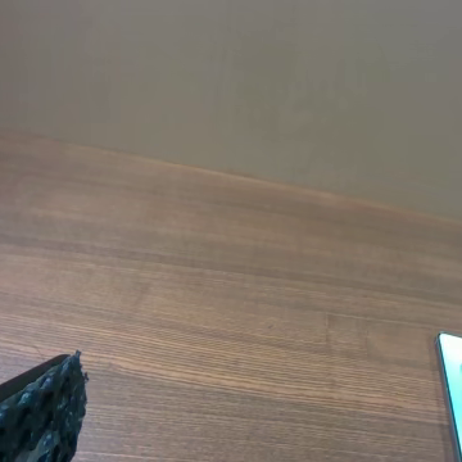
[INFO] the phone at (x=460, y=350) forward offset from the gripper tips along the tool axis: 21.8 cm
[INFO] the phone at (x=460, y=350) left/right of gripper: right
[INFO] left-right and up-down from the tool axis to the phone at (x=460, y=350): right by 15.7 cm and down by 18.8 cm
